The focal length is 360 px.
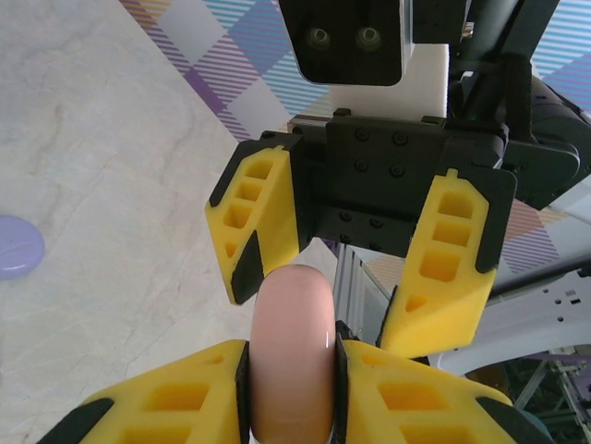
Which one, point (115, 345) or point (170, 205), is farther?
point (170, 205)

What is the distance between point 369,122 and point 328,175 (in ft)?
0.109

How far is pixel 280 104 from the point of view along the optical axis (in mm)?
647

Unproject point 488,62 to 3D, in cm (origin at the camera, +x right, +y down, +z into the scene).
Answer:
(10.7, -8.7, 19.4)

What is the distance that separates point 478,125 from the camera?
0.475 ft

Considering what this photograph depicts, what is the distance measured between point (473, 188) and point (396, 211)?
0.172 feet

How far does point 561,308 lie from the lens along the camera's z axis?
0.366 m

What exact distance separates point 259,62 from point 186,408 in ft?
2.063

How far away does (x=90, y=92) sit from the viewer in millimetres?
409

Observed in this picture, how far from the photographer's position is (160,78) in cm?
52.5

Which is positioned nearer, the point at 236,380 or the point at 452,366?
the point at 236,380

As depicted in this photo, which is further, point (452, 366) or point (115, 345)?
point (452, 366)

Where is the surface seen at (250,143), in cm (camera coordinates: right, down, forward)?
(-1.7, -3.5, 15.9)

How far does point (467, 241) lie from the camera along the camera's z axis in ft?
0.366

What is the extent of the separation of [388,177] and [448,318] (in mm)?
73

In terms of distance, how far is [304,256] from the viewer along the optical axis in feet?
2.032

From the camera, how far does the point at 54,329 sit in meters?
0.277
